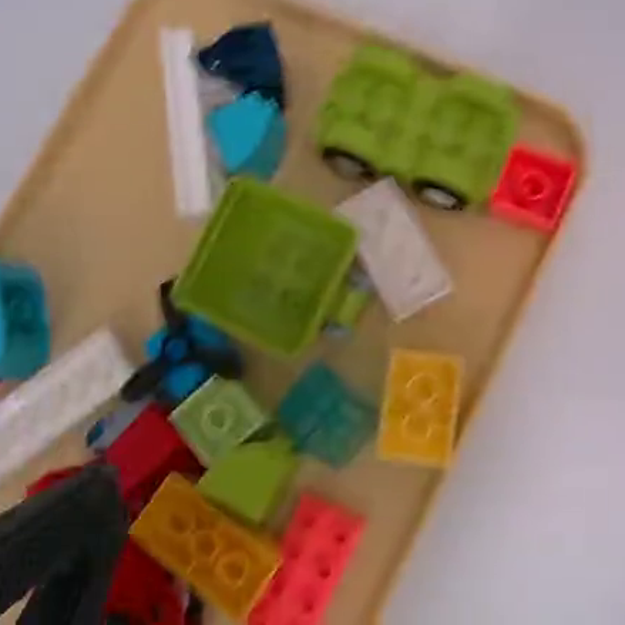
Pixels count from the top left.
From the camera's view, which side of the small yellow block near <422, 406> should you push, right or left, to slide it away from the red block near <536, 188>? Right
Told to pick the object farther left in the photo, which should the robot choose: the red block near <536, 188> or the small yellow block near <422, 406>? The small yellow block
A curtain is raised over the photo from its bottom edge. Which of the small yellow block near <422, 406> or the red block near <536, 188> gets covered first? The small yellow block
